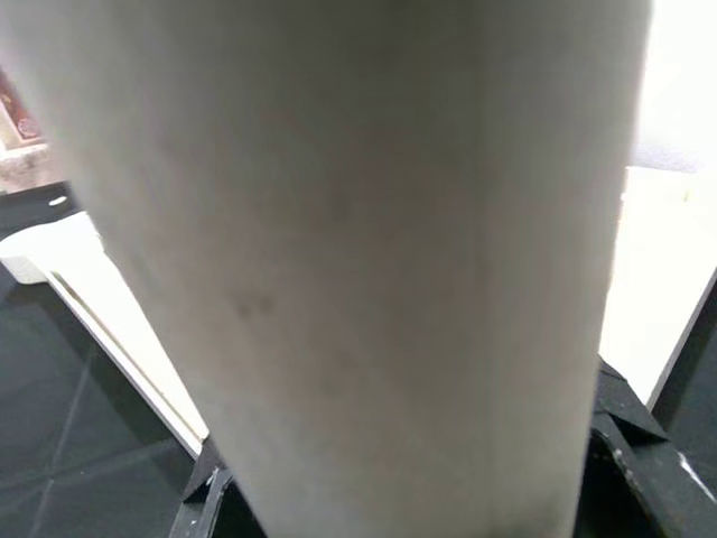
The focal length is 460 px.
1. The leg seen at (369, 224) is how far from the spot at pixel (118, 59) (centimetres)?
2.7 centimetres.
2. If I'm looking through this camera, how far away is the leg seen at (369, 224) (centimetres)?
4.3 centimetres.
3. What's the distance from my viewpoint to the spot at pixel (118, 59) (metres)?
0.040 metres.
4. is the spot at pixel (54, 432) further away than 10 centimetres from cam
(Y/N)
Y.
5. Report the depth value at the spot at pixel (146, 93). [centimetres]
4.0 centimetres.
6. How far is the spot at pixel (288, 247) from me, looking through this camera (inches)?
1.7 inches.
